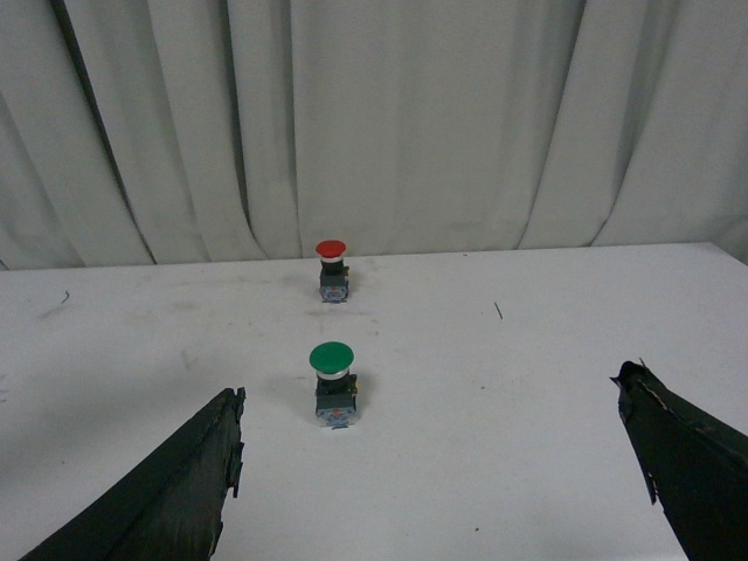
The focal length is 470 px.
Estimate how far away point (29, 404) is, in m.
0.46
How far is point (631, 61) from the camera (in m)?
0.55
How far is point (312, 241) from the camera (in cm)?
69.0
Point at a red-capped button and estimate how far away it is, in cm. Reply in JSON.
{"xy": [331, 248], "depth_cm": 57.8}
